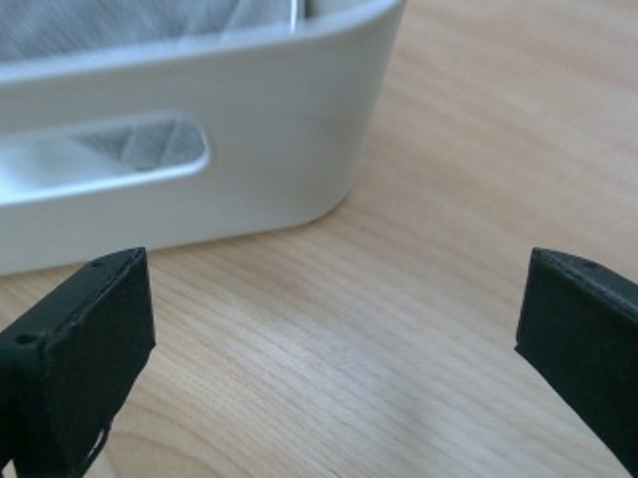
more distant of pixel <52, 301> / the cloth at <146, 140> - The cloth at <146, 140>
spatial distance the cloth at <146, 140> to pixel <469, 291> - 155 millimetres
distant one of pixel <547, 283>, pixel <314, 261> - Pixel <314, 261>
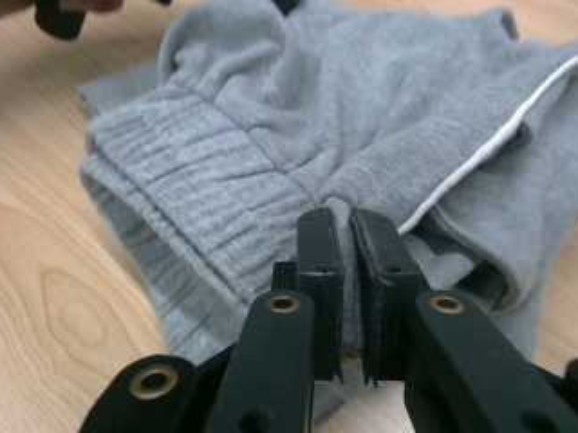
more distant of the ribbed waistband at <197, 201> / pixel <69, 356> - Pixel <69, 356>
spatial distance the grey fabric at <331, 118> to the ribbed waistband at <197, 201> - 63 millimetres
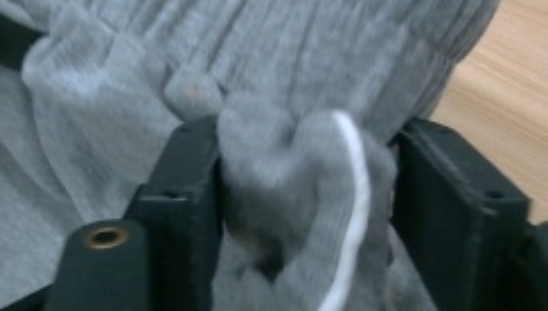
more distant of the white drawstring at <352, 226> / pixel <170, 7> - Pixel <170, 7>
spatial distance pixel <172, 50> to pixel <379, 84> - 49 millimetres
